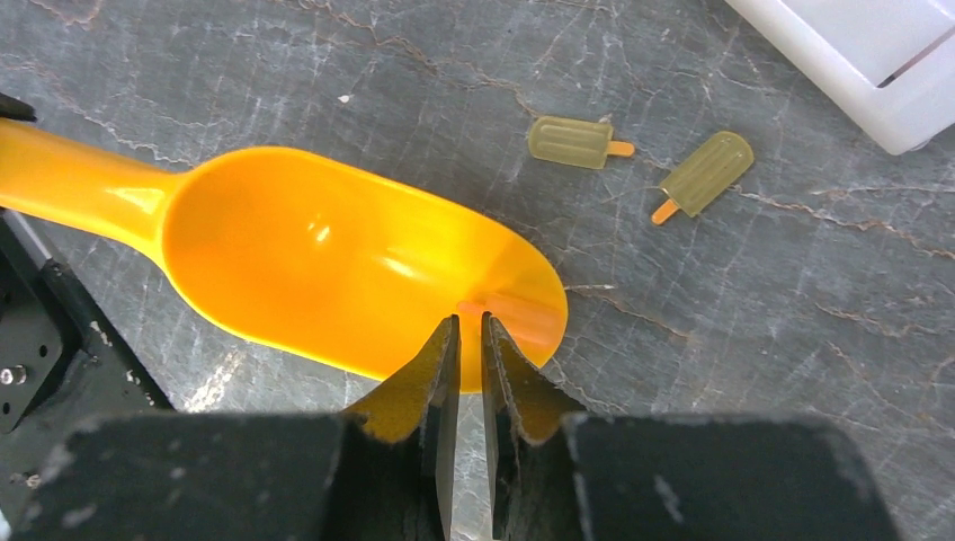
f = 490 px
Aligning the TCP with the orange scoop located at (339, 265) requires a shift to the left.
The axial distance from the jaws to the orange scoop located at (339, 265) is 0.6 inches.
